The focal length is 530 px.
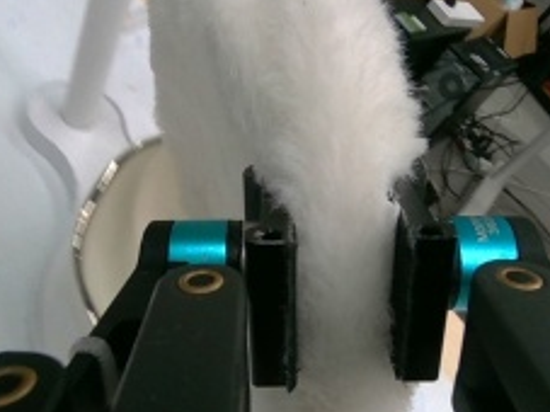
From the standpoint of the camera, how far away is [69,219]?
0.291 meters

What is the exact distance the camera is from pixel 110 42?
28.1 centimetres

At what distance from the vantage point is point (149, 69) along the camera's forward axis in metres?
0.401

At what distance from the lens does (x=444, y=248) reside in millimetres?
83

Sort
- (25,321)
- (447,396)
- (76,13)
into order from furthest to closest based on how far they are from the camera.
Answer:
(76,13), (447,396), (25,321)

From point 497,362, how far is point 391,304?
0.033 m

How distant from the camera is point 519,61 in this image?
2631 millimetres

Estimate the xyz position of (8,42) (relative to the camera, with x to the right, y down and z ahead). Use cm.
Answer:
(-17.5, -10.7, 35.5)

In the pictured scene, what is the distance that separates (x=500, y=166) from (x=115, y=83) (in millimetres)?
1779

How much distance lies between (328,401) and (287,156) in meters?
0.049

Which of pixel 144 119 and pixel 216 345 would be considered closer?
pixel 216 345

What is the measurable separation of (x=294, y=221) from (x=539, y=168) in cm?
230.0

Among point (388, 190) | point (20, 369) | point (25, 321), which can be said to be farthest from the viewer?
point (25, 321)

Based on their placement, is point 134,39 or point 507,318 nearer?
point 507,318

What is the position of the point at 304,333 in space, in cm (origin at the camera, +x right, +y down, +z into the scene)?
(0.6, 2.4, 9.9)

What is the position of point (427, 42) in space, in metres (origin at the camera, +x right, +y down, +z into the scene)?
(0.443, -0.473, 1.538)

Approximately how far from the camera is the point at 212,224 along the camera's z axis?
0.093 meters

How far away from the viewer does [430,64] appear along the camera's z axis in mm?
1642

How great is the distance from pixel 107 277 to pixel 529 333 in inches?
6.73

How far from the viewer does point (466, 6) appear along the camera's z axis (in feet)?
5.657

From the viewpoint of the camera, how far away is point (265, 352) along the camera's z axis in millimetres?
92

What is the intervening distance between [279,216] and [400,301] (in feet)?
0.087

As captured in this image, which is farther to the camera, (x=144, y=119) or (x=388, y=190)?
(x=144, y=119)
